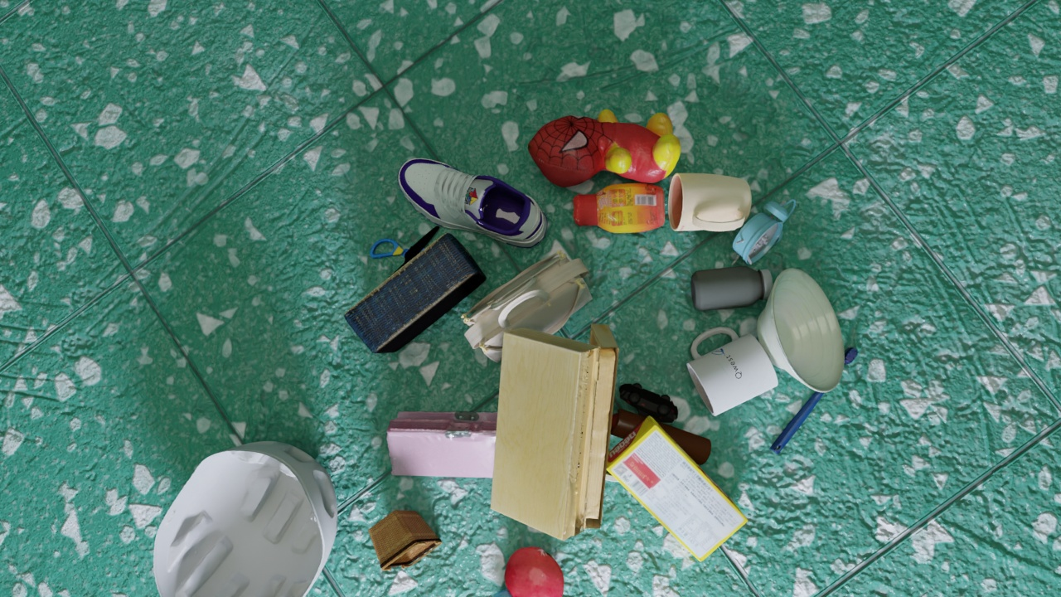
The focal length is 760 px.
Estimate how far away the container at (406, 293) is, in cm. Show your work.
Edges: (360, 339), (468, 252)
Physical span: about 19.9 cm
Span in pixels = sqrt((468 - 360)^2 + (339 - 252)^2) = 139 px
Depth = focal length * physical span / span in pixels = 760 * 19.9 / 139 = 108.8 cm
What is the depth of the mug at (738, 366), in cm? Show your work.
Edges: (709, 329), (744, 402)
Physical span: about 11.6 cm
Span in pixels = sqrt((744 - 709)^2 + (402 - 329)^2) = 81 px
Depth = focal length * physical span / span in pixels = 760 * 11.6 / 81 = 108.8 cm
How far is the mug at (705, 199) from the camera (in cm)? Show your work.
Edges: (668, 202), (751, 202)
Physical span: about 12.1 cm
Span in pixels = 751 - 668 = 83 px
Depth = focal length * physical span / span in pixels = 760 * 12.1 / 83 = 110.8 cm
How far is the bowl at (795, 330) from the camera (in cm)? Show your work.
Edges: (773, 280), (835, 386)
Physical span: about 17.1 cm
Span in pixels = sqrt((835 - 773)^2 + (386 - 280)^2) = 123 px
Depth = focal length * physical span / span in pixels = 760 * 17.1 / 123 = 105.7 cm
